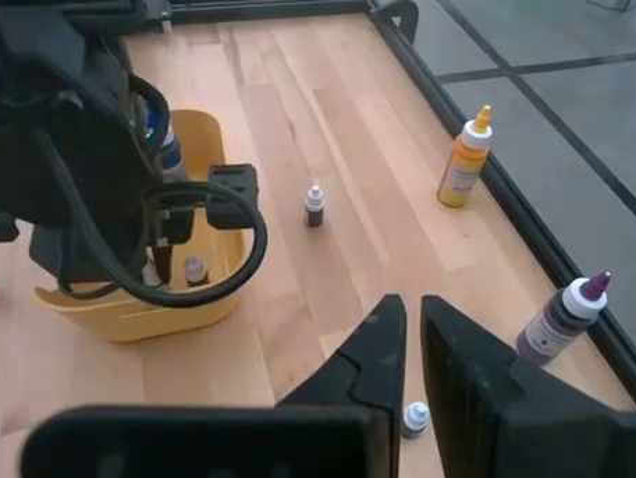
Operator: Should the purple-tipped bottle located at (561, 319) go down or up in the frame in order to reach the small bottle located at (415, 415)?
Robot: Down.
Operator: In the photo, does the yellow bottle located at (465, 158) lie right or left of the purple-tipped bottle located at (561, 319)?
Robot: Left.
Operator: Going from the yellow bottle located at (465, 158) to the small bottle located at (415, 415), what are the camera-frame left/right, up/down and forward/back distances?
Robot: Left by 63 mm, then down by 213 mm, then back by 115 mm.
Operator: So the gripper opens to 19 mm. Is the yellow bottle located at (465, 158) too wide for it? Return a boolean.
Robot: True
